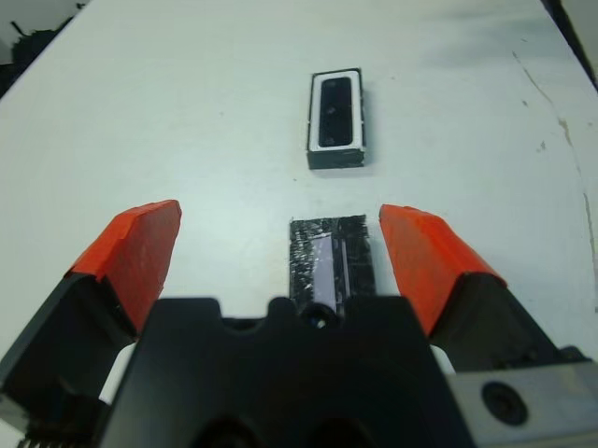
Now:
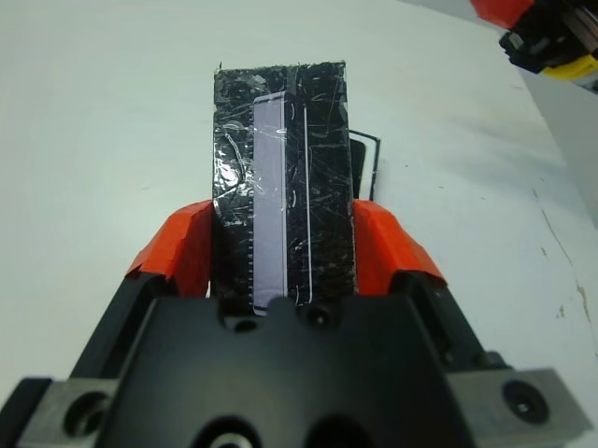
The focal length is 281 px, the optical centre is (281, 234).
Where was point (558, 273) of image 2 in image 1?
[539, 117]
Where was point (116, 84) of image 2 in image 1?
[156, 113]
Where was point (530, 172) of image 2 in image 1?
[509, 36]
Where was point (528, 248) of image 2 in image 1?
[510, 107]
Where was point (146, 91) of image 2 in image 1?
[177, 109]
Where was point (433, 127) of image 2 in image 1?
[409, 32]
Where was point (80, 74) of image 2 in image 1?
[130, 116]
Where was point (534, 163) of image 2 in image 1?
[513, 26]
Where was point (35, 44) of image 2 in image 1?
[88, 107]
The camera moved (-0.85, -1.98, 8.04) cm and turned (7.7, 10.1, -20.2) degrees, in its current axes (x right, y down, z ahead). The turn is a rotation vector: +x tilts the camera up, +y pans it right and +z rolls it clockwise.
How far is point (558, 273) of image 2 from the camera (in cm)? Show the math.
Match in image 1: (539, 117)
Lens distortion: too large to triangulate
Estimated depth ≈ 20.0 cm
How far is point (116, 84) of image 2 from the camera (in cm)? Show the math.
Match in image 1: (156, 113)
Lens distortion: small
Without the rotation = (156, 113) rotated by (-7.7, -10.1, 20.2) degrees = (148, 103)
Disparity in x = 148 − 116 = 32 px
Pixels from centre = 148 − 281 = -133 px
Depth = (focal length × move right − pixels from centre × move ahead) / disparity = (281 × (-0.85) − (-133) × 8.04) / 32 = (-238.85 − (-1069.32)) / 32 = 830.47 / 32 = 26.0 cm
